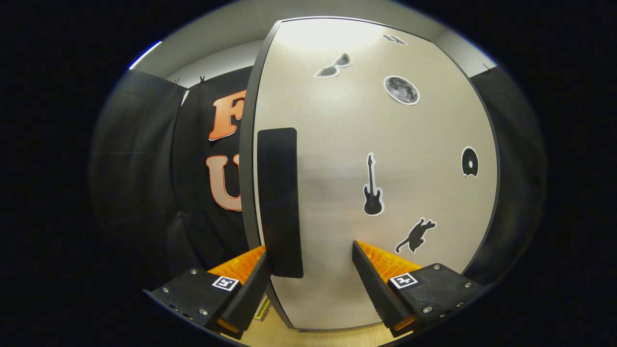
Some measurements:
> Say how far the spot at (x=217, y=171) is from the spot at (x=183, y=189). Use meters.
I'd say 0.298 m.
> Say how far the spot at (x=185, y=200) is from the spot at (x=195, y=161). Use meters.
I'd say 0.277 m.
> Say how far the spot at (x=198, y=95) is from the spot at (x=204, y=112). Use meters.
I'd say 0.199 m.
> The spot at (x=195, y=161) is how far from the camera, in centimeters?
Estimated at 69.3 cm.
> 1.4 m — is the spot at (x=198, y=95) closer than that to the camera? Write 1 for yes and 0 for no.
1
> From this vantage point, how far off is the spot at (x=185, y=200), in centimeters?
Close to 69.7 cm.
